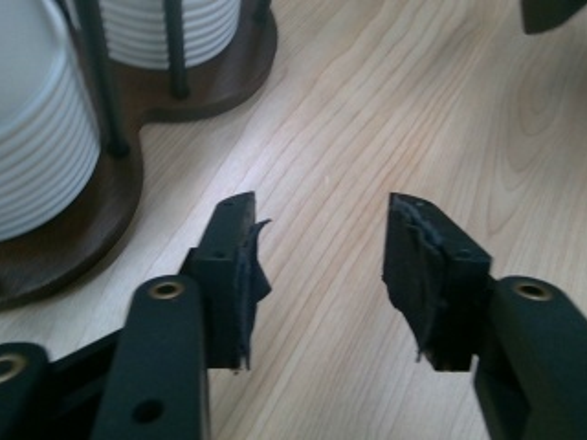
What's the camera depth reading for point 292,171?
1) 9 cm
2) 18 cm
2
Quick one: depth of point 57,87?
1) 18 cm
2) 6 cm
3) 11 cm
3
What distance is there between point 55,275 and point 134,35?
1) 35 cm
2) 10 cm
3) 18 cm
2
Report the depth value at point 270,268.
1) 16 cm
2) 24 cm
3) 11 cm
1
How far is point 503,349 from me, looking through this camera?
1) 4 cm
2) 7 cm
2
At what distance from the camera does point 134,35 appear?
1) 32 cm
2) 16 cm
2
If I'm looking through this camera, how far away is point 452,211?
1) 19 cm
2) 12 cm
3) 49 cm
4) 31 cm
1
